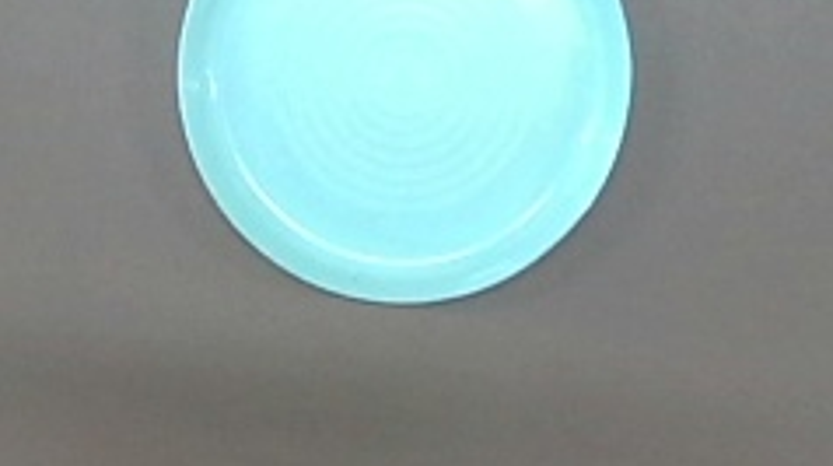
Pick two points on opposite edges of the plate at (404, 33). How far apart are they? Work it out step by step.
Real size ≈ 18.5 cm
Opposite edges: (180, 73), (628, 73)
Size in the image = 628 - 180 = 448 px
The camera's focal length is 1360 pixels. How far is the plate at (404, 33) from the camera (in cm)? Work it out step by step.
Distance from the camera = focal length × real size / size in the image = 1360 × 18.5 / 448 = 56.2 cm
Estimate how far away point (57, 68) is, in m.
0.568
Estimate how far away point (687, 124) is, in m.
0.563
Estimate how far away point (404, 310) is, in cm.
58.4
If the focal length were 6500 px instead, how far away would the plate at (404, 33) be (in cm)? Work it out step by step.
Distance from the camera = focal length × real size / size in the image = 6500 × 18.5 / 448 = 268.4 cm
